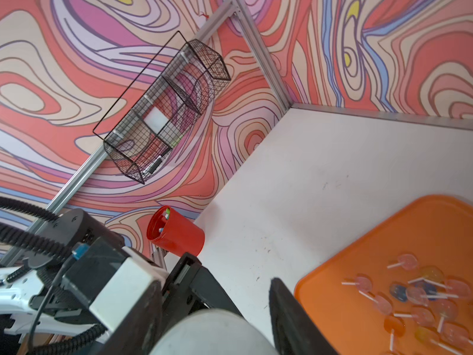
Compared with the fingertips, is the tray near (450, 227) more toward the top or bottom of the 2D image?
Top
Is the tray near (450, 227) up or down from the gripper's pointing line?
Down
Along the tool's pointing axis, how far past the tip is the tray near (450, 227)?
~7.2 inches
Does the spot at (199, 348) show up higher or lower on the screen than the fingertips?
Lower
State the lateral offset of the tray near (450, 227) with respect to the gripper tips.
Right: 14.2 inches
